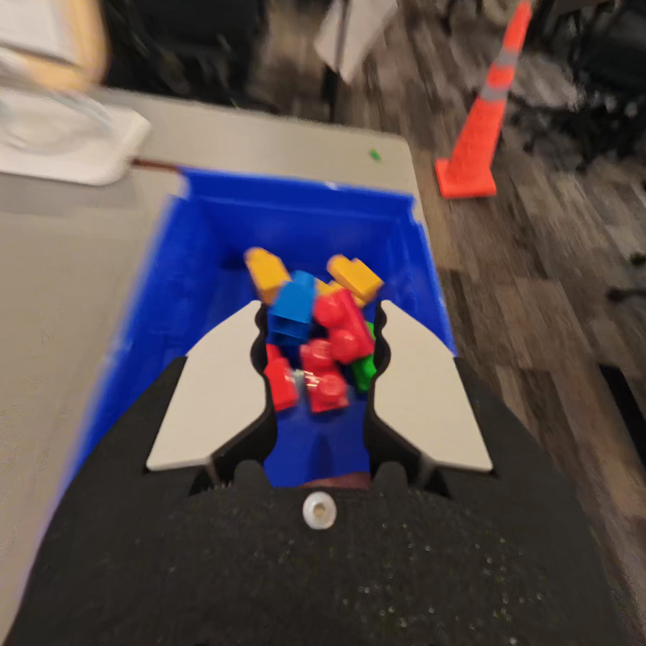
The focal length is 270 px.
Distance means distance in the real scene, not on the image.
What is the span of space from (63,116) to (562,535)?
24.60 inches

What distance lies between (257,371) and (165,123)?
51.5cm

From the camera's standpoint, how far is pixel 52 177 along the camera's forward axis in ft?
1.112

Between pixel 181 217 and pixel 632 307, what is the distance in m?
2.070

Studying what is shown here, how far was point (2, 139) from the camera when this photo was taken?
357mm

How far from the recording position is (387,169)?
447 millimetres

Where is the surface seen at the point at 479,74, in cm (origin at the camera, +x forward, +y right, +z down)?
(251.1, 144.8, -229.9)

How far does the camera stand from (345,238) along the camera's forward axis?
0.299 meters

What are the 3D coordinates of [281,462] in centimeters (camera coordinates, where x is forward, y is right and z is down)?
(23.2, -3.6, 11.9)

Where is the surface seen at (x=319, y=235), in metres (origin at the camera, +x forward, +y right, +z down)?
(0.295, -0.004, -0.096)

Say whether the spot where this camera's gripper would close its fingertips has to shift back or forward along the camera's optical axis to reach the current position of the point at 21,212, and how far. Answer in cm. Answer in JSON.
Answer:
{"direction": "forward", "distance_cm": 17.0}

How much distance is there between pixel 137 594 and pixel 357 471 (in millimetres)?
222

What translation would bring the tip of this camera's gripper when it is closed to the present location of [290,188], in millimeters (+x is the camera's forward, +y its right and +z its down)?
(107, -29, -115)

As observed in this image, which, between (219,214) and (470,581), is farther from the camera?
(219,214)

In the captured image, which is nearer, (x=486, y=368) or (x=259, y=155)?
(x=259, y=155)

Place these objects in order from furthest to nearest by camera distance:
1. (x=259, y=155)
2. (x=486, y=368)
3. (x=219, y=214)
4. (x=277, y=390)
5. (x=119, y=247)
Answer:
1. (x=486, y=368)
2. (x=259, y=155)
3. (x=119, y=247)
4. (x=219, y=214)
5. (x=277, y=390)

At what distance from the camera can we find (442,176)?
1.645 m

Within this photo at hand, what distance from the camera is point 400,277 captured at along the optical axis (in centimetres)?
26.5

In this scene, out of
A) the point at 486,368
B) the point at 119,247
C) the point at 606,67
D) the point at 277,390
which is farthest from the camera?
the point at 606,67

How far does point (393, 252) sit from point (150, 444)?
10.54 inches

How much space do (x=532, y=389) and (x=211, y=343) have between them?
1.379m

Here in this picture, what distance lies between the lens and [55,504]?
201mm

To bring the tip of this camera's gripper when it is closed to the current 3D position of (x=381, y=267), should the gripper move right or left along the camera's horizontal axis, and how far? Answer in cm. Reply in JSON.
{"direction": "right", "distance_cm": 6.8}

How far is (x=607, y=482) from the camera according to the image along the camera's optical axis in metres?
0.969

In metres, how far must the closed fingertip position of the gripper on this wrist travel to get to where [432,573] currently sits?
0.114

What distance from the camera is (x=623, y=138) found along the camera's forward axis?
2021 millimetres

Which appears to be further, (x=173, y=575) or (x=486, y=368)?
(x=486, y=368)
